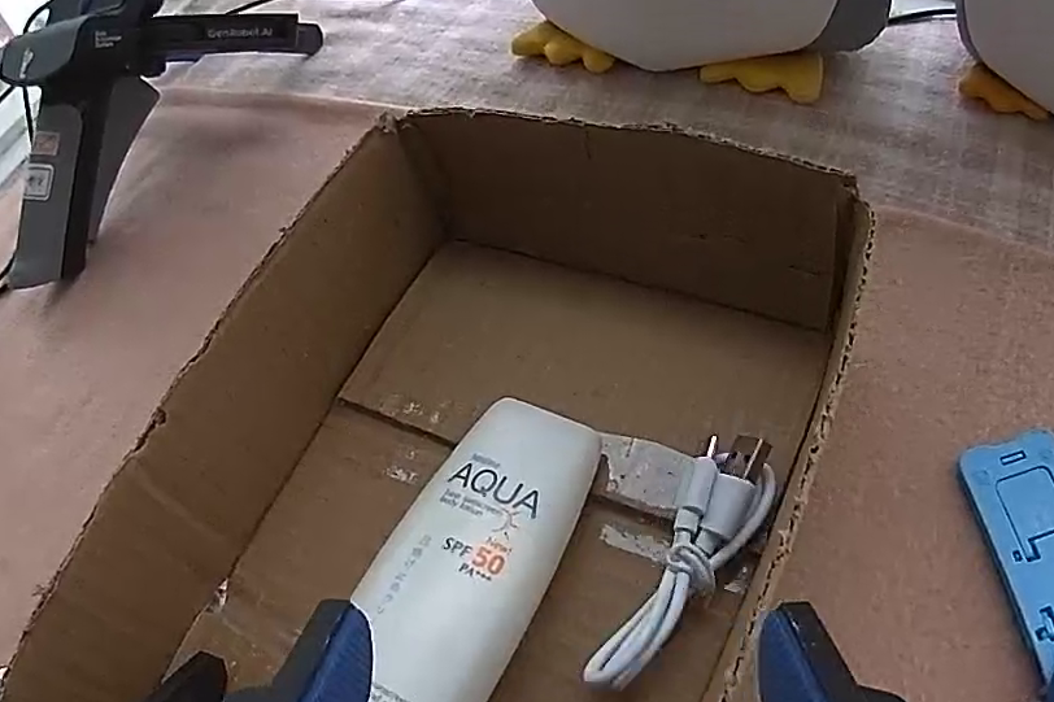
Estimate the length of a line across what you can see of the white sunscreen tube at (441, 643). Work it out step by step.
Physical size: about 4.5 cm
Edges: (350, 593), (499, 676)
Apparent size = sqrt((499 - 350)^2 + (676 - 593)^2) = 171 px
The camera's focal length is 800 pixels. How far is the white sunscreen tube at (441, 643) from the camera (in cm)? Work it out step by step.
Depth = focal length * physical size / apparent size = 800 * 4.5 / 171 = 21.1 cm
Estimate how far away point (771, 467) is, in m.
0.22
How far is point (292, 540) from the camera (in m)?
0.25
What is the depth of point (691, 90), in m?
0.34
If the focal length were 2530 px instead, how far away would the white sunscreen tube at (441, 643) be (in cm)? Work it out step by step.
Depth = focal length * physical size / apparent size = 2530 * 4.5 / 171 = 66.6 cm
